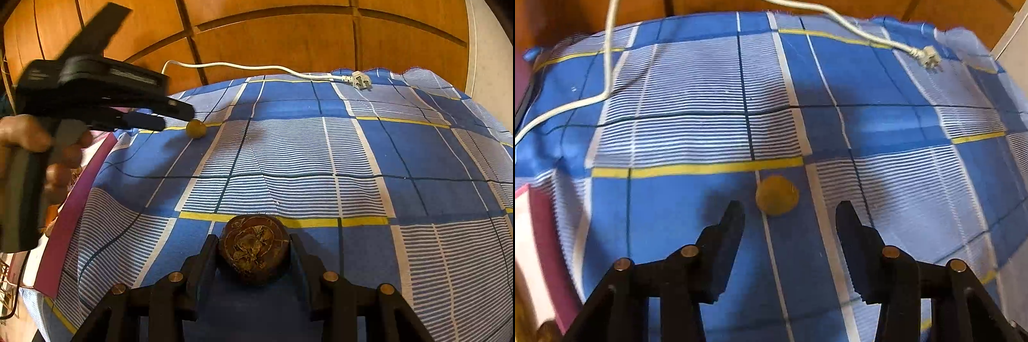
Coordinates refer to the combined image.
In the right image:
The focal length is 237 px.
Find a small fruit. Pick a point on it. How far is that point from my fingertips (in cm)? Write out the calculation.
Where the fingertips would meet: at (789, 204), depth ≈ 13.1 cm
Small fruit: at (777, 195), depth ≈ 14.0 cm
Forward = object depth - fingertip depth = 14.0 - 13.1 = 0.9 cm
Right of the fingertips ≈ -0.8 cm
Down from the fingertips ≈ -0.3 cm
Straight-line distance = √(forward² + right² + down²) = √(0.9² + (-0.8)² + (-0.3)²) = 1.2 cm
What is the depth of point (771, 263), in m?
0.136
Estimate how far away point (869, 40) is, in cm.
28.5
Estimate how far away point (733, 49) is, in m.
0.223
